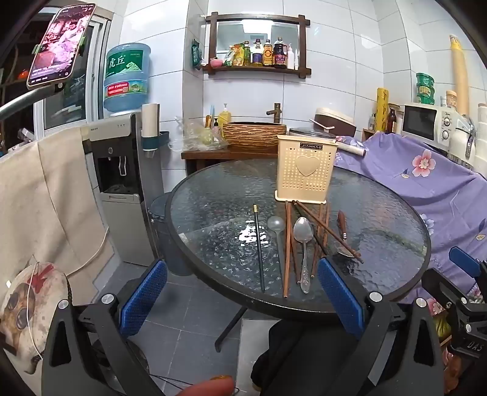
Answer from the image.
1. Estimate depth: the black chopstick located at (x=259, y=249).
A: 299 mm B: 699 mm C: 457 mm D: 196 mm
A
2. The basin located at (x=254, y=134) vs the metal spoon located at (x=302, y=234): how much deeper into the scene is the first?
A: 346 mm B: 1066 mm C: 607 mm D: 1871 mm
C
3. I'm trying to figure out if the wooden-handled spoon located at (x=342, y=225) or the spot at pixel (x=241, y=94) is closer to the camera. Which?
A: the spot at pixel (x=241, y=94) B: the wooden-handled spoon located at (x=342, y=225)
B
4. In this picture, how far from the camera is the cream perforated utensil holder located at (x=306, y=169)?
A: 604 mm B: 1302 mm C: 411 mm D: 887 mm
C
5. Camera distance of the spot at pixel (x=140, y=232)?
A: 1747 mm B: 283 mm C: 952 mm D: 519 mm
C
